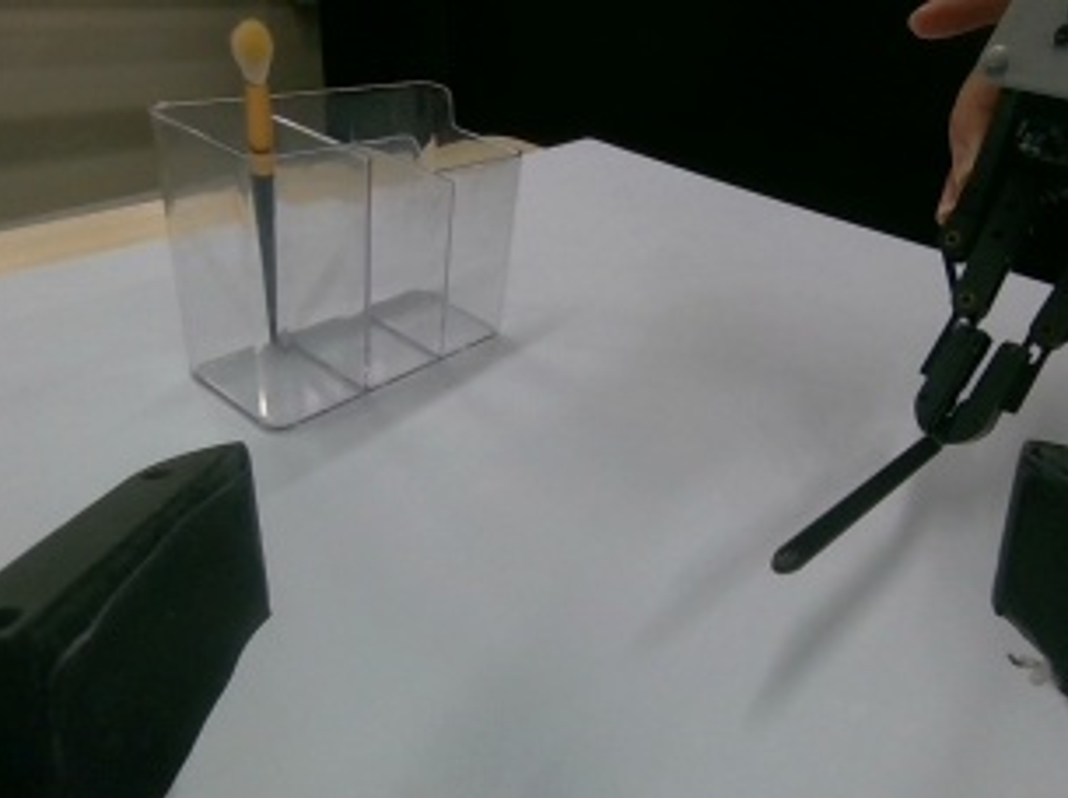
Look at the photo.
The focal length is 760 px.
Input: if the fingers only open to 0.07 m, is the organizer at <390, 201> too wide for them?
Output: yes
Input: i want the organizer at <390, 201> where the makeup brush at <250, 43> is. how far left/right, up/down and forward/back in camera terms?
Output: 0.019 m left, 0.017 m up, 0.077 m back
